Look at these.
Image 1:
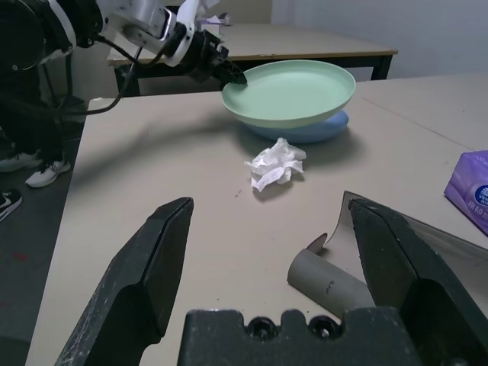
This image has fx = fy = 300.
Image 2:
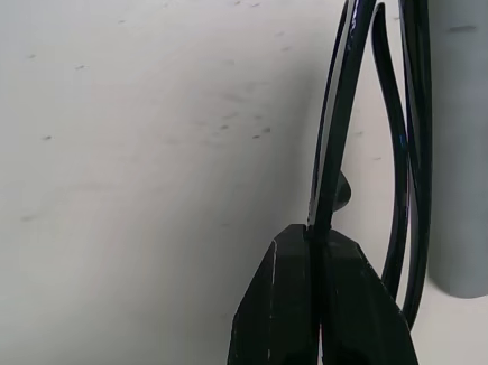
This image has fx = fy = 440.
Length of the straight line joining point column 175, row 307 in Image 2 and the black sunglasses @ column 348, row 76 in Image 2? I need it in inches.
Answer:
5.3
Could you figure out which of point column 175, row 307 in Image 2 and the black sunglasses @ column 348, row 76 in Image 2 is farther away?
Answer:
point column 175, row 307 in Image 2
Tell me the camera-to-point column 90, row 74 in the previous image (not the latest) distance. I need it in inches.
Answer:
85.2
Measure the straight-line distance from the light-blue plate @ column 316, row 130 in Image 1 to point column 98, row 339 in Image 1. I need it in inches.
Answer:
16.5
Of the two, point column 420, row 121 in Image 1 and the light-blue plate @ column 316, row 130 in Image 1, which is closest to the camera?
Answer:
light-blue plate @ column 316, row 130 in Image 1
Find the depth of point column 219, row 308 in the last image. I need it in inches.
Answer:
8.1
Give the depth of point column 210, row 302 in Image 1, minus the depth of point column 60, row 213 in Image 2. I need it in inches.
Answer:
1.8
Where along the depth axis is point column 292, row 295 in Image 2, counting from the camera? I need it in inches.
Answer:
3.7
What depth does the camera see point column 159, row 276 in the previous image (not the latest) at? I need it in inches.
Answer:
3.5
